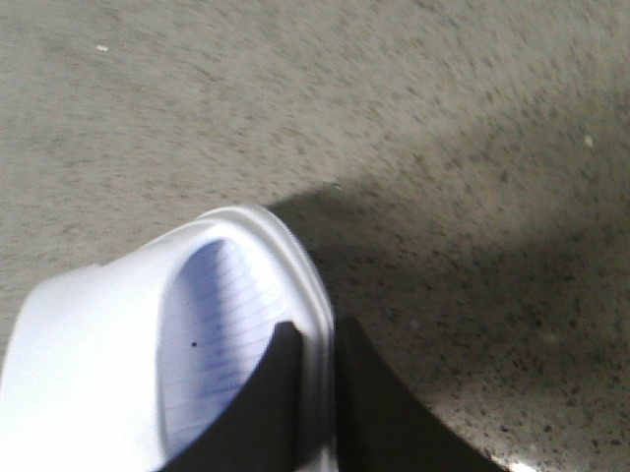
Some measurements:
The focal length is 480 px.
Prompt: If I'm looking through this camera, how far away is the point at column 441, row 346? No need to be exact.
Response: ~7 inches.

Prompt: Which of these two is further from the camera: the point at column 258, row 295, the point at column 387, row 250?
Response: The point at column 387, row 250.

Prompt: What's the distance between the point at column 387, row 250 and the point at column 121, row 51? No need to be exact.
Response: ~9 inches.

Prompt: I need the actual distance from the point at column 258, row 295 to the point at column 537, row 258, not the on-screen one. No need to be exact.
Response: ~4 inches.

Prompt: Say which is more distant from the camera: the point at column 537, row 258 or the point at column 121, row 51.
Response: The point at column 121, row 51.

Prompt: Where along the depth axis is the point at column 491, row 383, counting from the camera? No need to be exact.
Response: ~7 inches.

